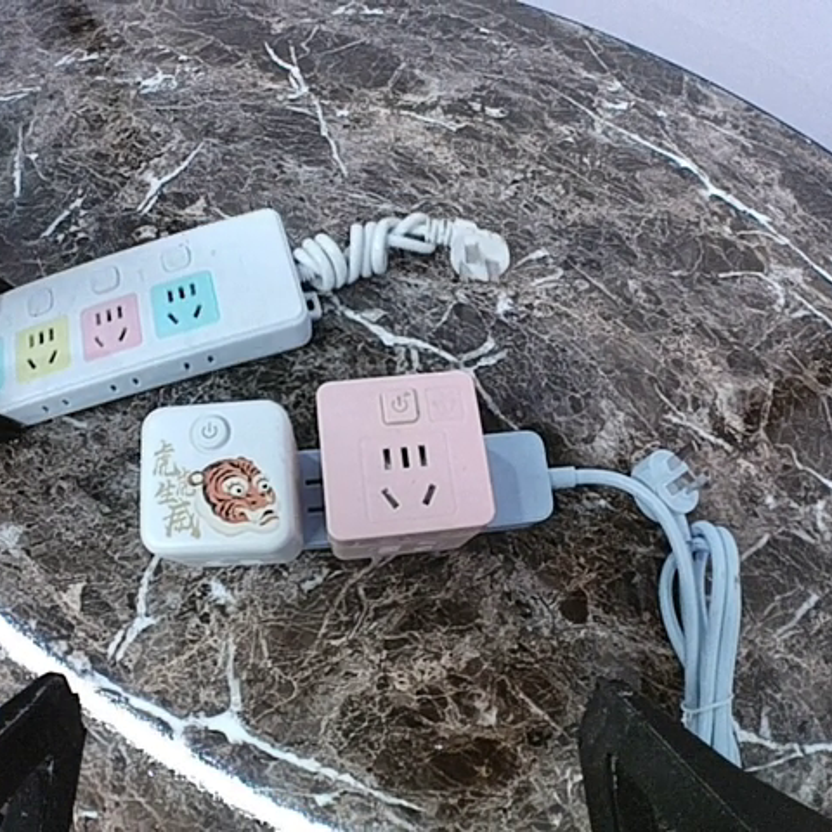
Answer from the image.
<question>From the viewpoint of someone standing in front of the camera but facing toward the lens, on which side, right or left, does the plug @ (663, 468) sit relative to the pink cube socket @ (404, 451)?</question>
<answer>left</answer>
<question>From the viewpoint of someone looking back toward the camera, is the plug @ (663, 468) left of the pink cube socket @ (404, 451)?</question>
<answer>yes</answer>
